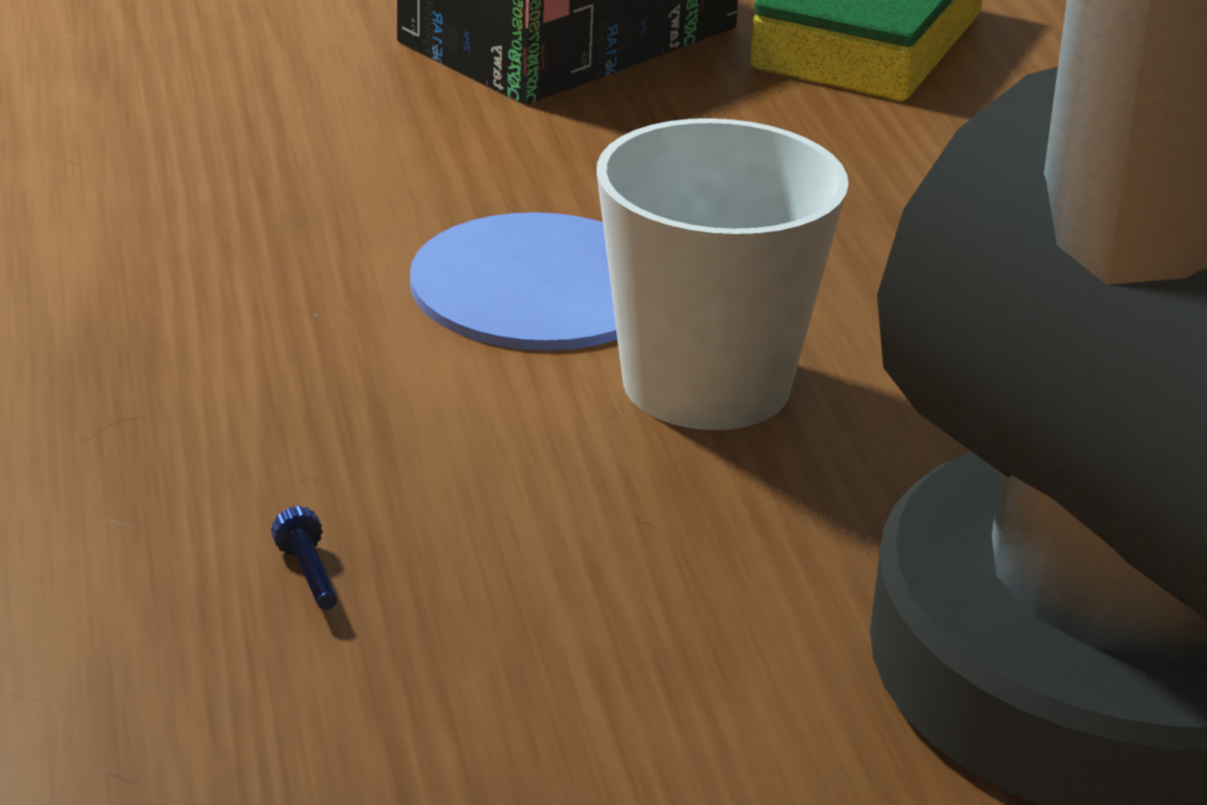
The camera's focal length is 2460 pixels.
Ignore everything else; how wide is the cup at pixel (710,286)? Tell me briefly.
Around 68 millimeters, I'd say.

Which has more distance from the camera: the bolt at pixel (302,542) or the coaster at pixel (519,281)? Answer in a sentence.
The coaster is the more distant one.

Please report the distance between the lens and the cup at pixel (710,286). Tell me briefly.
742 millimeters or so.

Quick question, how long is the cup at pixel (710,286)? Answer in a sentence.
I'd guess 100 millimeters.

